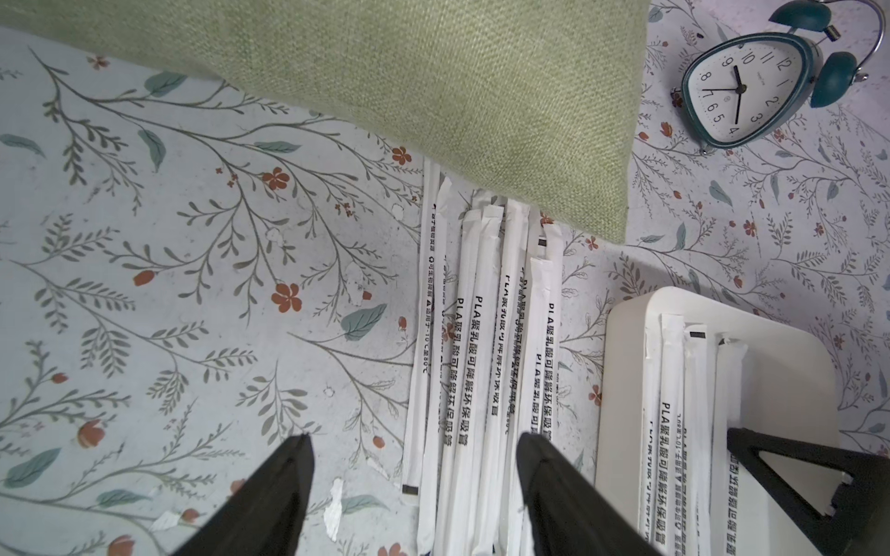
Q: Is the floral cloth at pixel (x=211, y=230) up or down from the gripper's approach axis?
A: up
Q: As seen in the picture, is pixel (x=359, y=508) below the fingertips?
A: yes
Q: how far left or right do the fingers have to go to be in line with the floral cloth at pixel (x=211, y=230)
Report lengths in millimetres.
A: 129 left
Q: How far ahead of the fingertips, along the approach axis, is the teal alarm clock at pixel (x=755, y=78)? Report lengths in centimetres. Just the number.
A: 24.3
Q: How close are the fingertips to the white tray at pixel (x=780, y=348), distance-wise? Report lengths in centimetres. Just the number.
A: 34.9
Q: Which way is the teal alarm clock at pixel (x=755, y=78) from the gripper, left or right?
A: right
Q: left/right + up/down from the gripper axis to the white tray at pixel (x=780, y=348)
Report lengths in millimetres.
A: 305 right, then 84 down
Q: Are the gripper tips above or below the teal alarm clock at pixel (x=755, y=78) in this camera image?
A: below
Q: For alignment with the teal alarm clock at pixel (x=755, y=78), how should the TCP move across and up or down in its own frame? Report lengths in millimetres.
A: 283 right, then 109 up
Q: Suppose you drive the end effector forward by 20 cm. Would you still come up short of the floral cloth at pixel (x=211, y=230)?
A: no
